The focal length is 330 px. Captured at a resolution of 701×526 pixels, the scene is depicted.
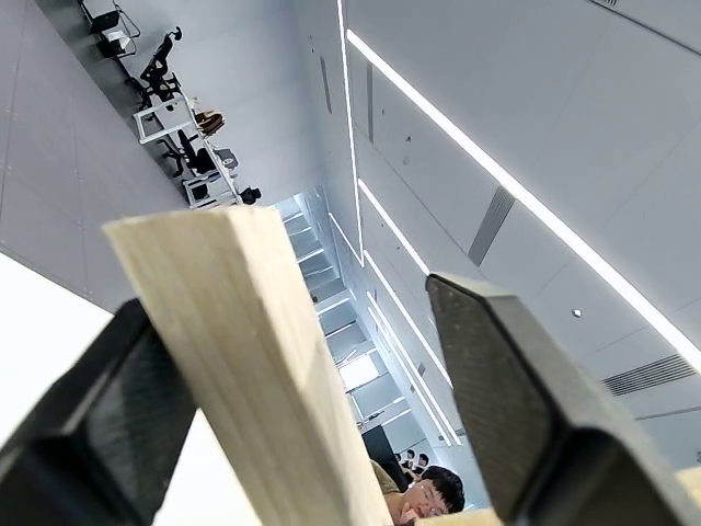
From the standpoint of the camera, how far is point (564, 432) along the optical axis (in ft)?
0.159

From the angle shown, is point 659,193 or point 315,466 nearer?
point 315,466

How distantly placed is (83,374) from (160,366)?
16 millimetres

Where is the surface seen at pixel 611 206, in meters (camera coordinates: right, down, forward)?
(1.489, -0.384, 1.860)

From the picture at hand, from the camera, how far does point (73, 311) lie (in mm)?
380

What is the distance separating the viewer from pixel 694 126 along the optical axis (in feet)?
4.577

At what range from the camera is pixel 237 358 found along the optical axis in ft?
0.213

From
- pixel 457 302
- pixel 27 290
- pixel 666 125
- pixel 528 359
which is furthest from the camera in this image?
pixel 666 125

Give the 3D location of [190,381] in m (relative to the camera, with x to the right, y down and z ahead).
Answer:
(-0.032, 0.022, 0.068)

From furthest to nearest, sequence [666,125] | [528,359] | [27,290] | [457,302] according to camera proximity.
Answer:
1. [666,125]
2. [27,290]
3. [457,302]
4. [528,359]

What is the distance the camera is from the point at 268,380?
6.6 cm

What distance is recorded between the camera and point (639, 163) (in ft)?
5.422

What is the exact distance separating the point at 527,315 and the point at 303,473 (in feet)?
0.188

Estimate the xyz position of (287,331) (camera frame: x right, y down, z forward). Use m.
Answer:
(-0.012, 0.012, 0.068)

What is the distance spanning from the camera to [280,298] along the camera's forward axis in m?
0.070

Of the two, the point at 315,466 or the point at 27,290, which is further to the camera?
the point at 27,290

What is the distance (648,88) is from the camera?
1.484m

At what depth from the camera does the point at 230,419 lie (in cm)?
6.9

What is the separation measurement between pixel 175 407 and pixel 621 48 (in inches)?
87.40

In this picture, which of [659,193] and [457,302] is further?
[659,193]

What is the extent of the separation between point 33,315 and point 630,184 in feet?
7.651

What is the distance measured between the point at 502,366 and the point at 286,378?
41 millimetres
